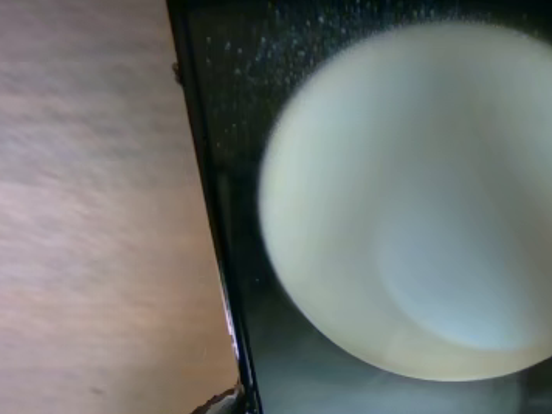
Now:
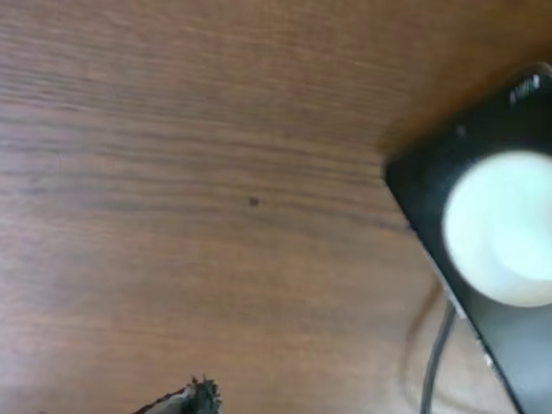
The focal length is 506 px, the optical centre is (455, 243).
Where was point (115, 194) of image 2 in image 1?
[59, 140]
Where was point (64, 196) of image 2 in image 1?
[2, 151]
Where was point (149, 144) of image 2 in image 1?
[67, 63]
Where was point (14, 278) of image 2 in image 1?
[3, 256]
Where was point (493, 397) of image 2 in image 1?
out of view
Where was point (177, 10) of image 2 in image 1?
out of view
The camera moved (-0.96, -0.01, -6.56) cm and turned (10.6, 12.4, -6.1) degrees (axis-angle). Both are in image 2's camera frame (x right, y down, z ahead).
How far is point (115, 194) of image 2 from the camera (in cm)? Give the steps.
Same point in image 1: (59, 140)
Lens distortion: too large to triangulate
Estimated depth: about 17.7 cm
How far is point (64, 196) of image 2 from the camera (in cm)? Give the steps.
Same point in image 1: (2, 151)
Lens distortion: too large to triangulate
Estimated depth: about 17.5 cm
